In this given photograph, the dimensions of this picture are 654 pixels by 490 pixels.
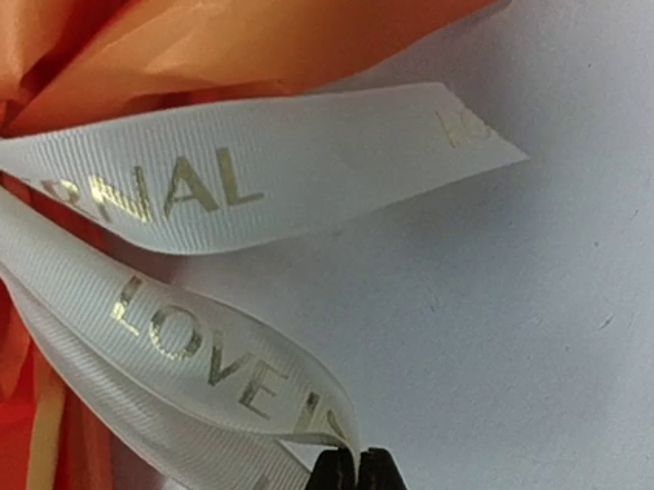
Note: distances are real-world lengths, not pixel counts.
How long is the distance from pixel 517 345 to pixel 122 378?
9.7 centimetres

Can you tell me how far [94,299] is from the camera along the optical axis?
0.260 ft

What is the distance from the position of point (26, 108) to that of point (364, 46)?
60 mm

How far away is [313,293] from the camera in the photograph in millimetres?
137

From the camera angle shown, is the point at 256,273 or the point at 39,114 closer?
the point at 39,114

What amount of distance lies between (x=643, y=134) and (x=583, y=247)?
0.125 ft

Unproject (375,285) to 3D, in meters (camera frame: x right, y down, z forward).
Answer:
(0.012, 0.011, 0.136)

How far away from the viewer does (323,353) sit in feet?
0.448

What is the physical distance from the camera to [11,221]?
0.255ft

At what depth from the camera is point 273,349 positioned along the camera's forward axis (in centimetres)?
9.2

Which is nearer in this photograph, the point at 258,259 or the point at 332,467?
the point at 332,467

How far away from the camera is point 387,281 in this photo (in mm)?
136

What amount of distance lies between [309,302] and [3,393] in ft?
0.254

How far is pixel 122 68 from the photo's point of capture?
0.244 feet

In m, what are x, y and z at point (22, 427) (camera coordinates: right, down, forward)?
(-0.061, 0.037, 0.091)

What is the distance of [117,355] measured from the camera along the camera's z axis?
3.18 inches

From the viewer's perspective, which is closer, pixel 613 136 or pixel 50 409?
pixel 50 409

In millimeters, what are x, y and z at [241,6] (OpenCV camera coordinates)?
(-12, -33, 69)

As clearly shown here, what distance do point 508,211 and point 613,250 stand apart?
0.106 ft

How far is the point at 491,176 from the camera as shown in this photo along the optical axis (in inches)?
5.27
